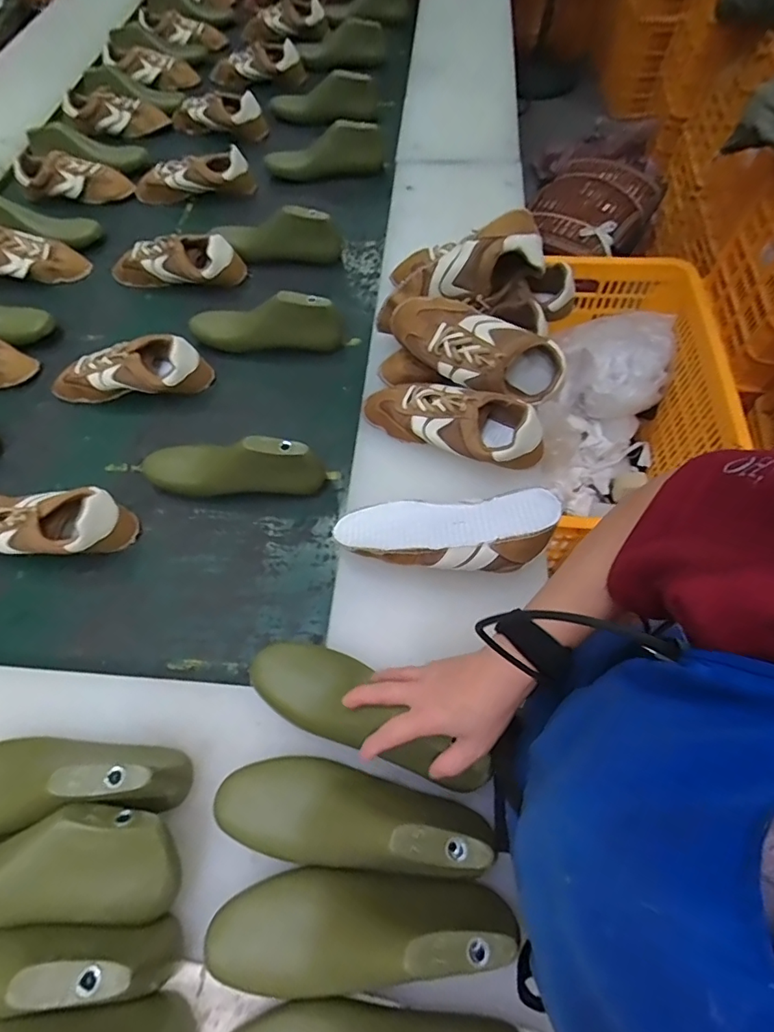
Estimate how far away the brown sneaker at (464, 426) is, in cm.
66.1
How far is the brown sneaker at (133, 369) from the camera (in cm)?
77.6
